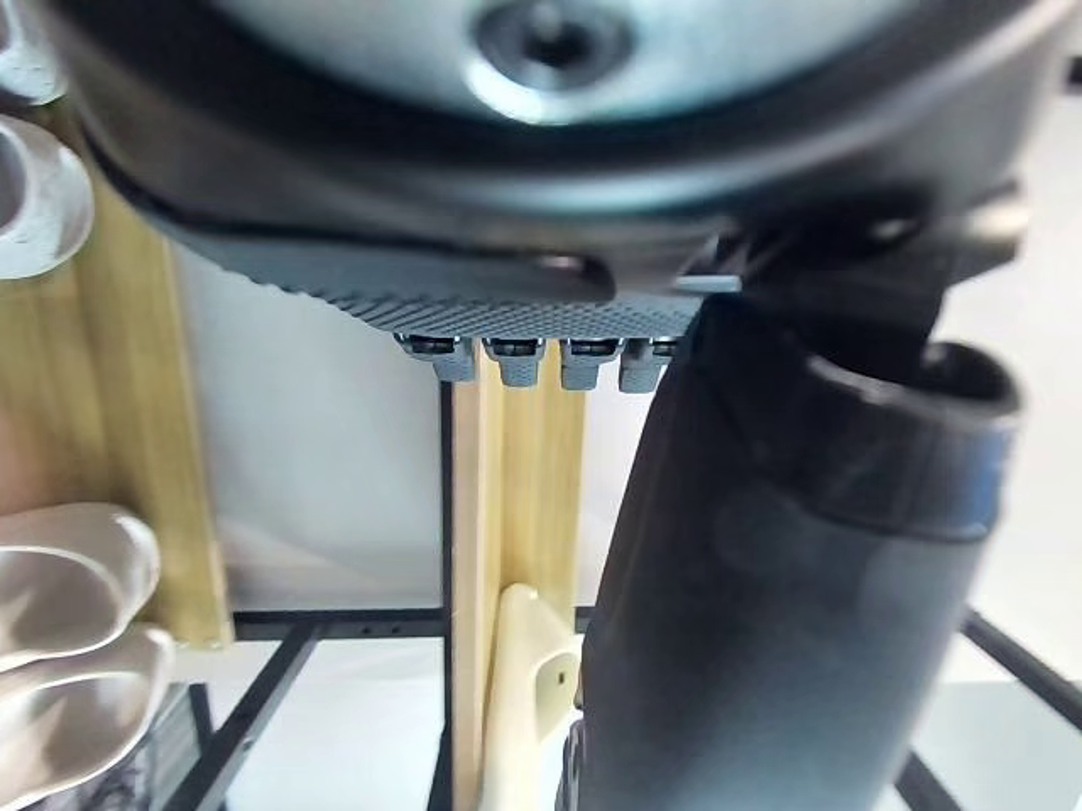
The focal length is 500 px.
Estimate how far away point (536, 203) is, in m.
0.052
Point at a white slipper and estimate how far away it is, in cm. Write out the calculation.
Pixel: (46, 195)
Endpoints: (47, 132), (47, 271)
Apparent span = 271 - 132 = 139 px
True span ~ 9.4 cm
Distance from the camera = focal length * true span / apparent span = 500 * 9.4 / 139 = 33.8 cm
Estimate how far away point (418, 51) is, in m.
0.044
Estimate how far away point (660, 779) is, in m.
0.066
